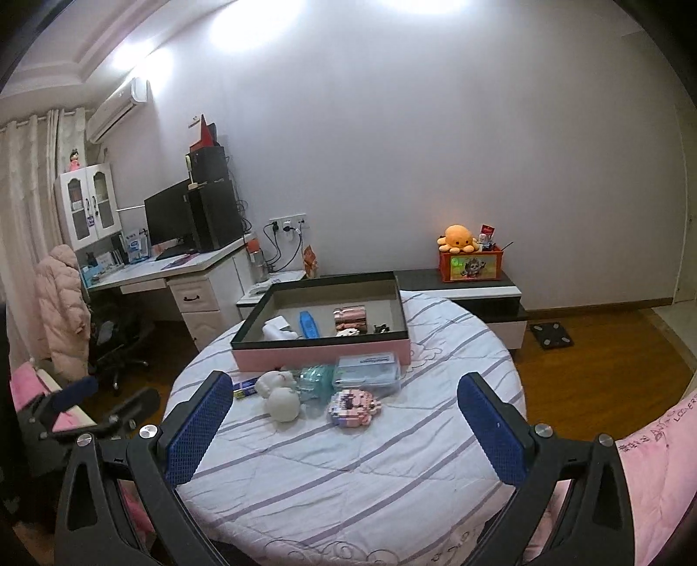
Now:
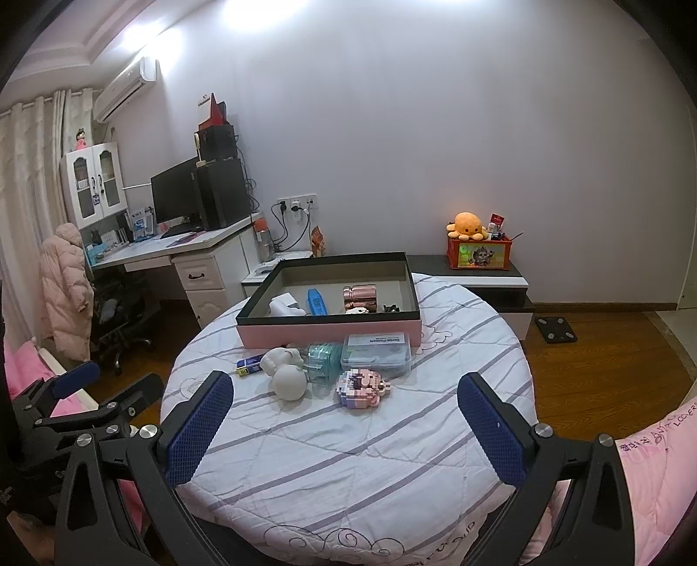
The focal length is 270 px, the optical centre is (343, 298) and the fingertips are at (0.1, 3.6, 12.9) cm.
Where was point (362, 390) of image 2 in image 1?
[353, 409]
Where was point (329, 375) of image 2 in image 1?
[322, 397]
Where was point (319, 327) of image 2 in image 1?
[311, 350]
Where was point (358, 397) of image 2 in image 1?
[350, 417]
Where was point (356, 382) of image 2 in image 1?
[347, 402]
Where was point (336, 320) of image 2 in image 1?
[327, 342]
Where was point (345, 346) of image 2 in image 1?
[336, 368]
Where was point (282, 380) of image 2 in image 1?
[277, 402]
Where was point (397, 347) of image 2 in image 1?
[386, 367]
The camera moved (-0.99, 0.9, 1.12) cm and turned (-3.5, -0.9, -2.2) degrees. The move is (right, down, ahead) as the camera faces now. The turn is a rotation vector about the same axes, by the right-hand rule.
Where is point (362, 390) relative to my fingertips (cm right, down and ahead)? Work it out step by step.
In image 1: (353, 409)
Lens distortion: small
Without the rotation = (353, 409) rotated by (3.5, 0.9, 2.2) degrees = (353, 391)
Shift in x = 353 - 362 = -9 px, too small to triangulate
Depth by eye: about 29.5 cm
Right of the camera: about 2.2 cm
Down from the camera: about 10.5 cm
From the fingertips = (right, down, depth) - fingertips = (2.2, 10.5, 29.5) - (0.1, 3.6, 12.9) = (2.1, 6.9, 16.6) cm
Between the fingers? no
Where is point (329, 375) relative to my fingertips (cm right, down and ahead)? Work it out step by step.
In image 1: (322, 397)
Lens distortion: small
Without the rotation = (322, 397) rotated by (3.5, 0.9, 2.2) degrees = (323, 378)
Shift in x = 323 - 329 = -6 px, too small to triangulate
Depth by eye: about 32.4 cm
Right of the camera: about -1.6 cm
Down from the camera: about 9.6 cm
From the fingertips = (right, down, depth) - fingertips = (-1.6, 9.6, 32.4) - (0.1, 3.6, 12.9) = (-1.7, 6.0, 19.5) cm
Between the fingers? no
